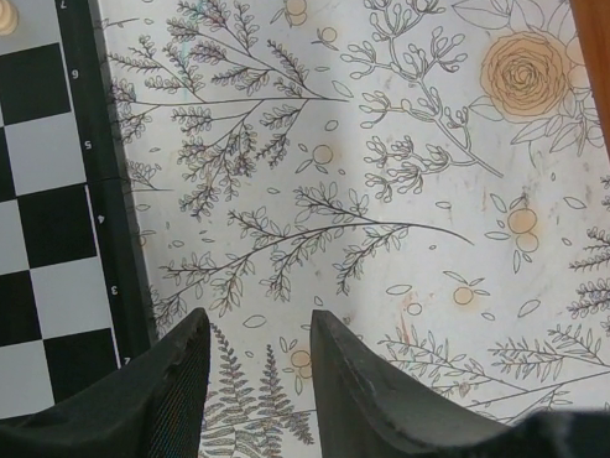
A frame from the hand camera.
In this image, the depth of the spot at (271,419) is roughly 24 centimetres.
The distance between the lens and the spot at (109,206) is 23 centimetres.
The depth of the spot at (202,154) is 25 centimetres.
